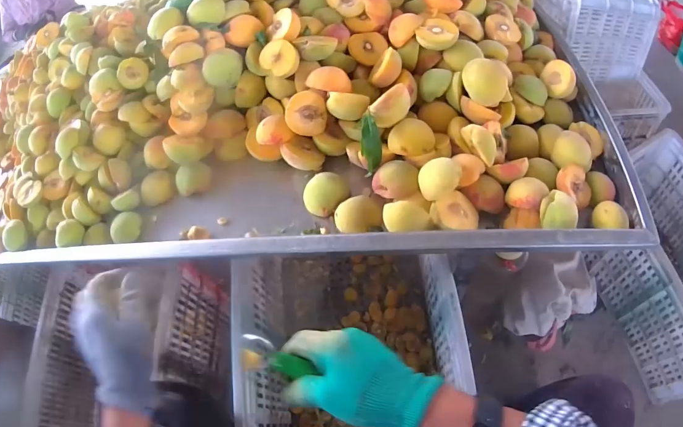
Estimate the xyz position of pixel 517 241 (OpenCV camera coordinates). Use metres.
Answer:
(0.197, 0.026, 0.389)

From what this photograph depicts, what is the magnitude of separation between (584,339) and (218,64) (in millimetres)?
943

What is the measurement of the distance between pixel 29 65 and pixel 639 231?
1273 mm

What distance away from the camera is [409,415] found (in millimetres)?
248

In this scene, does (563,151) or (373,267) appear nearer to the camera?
(563,151)

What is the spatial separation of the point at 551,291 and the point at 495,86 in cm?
36.2

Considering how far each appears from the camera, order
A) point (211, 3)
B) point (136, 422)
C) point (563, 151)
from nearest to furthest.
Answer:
point (136, 422)
point (563, 151)
point (211, 3)

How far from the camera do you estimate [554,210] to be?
40.4 cm

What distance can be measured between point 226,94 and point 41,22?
1.57 m

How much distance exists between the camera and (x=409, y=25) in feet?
1.72

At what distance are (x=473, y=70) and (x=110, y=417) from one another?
1.855 feet

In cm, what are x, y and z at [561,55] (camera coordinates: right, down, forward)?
(41.1, -30.2, 57.4)

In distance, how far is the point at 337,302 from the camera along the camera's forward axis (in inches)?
33.48

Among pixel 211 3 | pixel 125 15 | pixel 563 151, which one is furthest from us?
pixel 125 15

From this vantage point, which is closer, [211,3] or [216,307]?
[211,3]

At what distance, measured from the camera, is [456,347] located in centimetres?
52.2

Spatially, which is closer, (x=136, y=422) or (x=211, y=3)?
(x=136, y=422)

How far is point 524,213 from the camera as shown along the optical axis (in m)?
0.44

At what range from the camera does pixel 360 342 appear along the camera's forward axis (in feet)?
0.94

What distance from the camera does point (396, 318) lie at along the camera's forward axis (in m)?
0.79

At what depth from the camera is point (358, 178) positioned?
21.32 inches

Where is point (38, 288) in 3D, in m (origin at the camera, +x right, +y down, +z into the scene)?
(-0.864, 0.189, 0.816)

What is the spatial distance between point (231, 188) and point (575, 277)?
2.101ft
